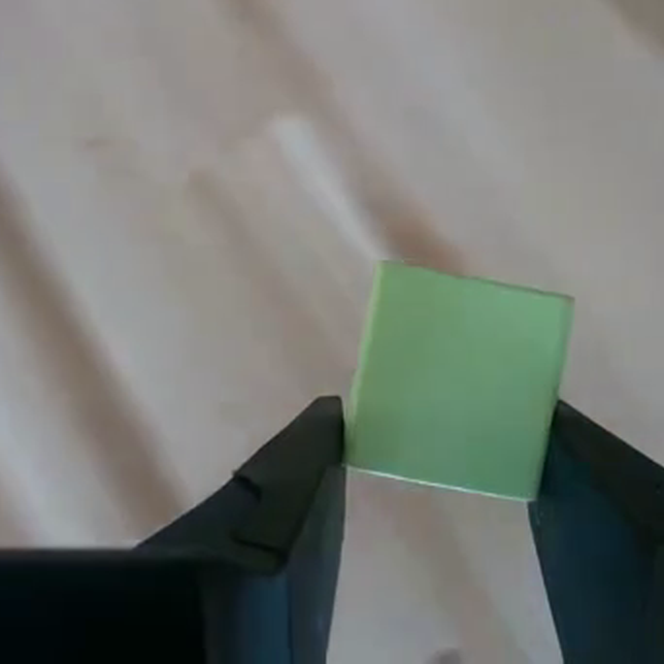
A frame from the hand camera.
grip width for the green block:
0.029m
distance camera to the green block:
0.091m
